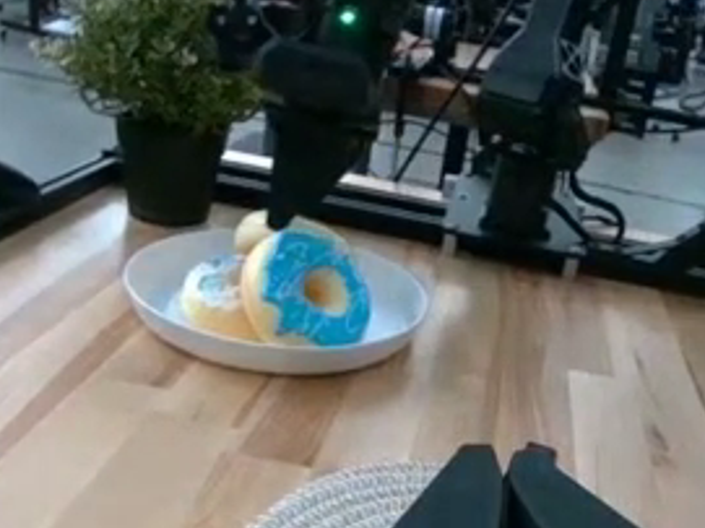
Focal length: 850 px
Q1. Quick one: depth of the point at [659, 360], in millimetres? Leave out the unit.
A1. 574

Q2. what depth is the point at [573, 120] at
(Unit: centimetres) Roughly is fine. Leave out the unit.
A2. 71

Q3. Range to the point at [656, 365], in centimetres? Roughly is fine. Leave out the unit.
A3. 56

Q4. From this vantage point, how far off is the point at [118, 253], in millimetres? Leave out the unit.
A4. 614

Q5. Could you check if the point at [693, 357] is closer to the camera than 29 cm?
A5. No

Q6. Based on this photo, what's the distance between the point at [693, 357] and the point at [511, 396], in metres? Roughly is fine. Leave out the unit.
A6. 0.18

